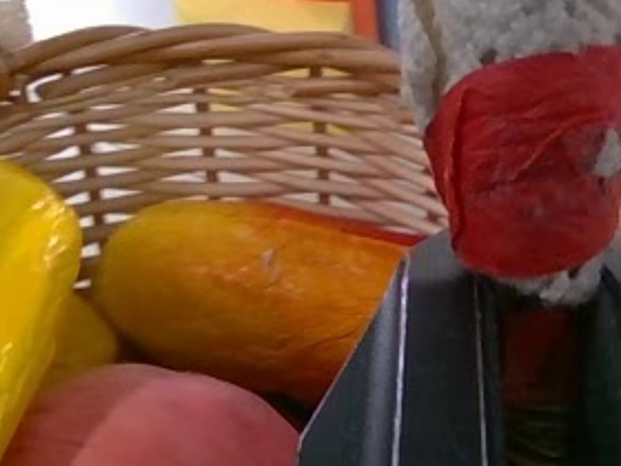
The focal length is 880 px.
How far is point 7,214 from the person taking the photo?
19.6 centimetres

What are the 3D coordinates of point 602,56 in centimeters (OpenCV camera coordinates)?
(2.2, -1.3, 6.4)

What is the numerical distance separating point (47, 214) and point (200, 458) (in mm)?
65

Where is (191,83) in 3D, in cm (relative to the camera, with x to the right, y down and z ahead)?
(-3.2, -4.1, 24.8)

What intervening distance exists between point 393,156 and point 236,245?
4.9 centimetres

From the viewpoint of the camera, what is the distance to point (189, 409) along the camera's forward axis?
0.18 metres

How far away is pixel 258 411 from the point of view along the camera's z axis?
18.7cm

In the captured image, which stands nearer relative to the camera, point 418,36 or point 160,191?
point 418,36

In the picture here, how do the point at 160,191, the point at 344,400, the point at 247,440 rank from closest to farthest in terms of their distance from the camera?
the point at 344,400
the point at 247,440
the point at 160,191

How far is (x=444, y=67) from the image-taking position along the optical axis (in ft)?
0.23

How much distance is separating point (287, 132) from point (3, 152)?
0.245ft

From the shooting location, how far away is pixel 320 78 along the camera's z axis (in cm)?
24.1

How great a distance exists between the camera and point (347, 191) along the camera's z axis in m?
0.25

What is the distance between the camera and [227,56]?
0.24 metres

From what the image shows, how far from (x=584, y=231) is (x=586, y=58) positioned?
0.01 meters

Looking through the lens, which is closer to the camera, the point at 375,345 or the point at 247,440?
the point at 375,345

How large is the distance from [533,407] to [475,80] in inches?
1.21

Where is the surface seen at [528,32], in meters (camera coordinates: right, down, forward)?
(0.016, -0.015, 0.064)

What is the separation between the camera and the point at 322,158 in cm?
24.9

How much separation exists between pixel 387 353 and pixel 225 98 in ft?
0.62

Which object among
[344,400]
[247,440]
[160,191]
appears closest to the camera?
[344,400]

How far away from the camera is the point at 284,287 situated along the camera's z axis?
220 mm

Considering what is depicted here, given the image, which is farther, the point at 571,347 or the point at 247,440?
the point at 247,440
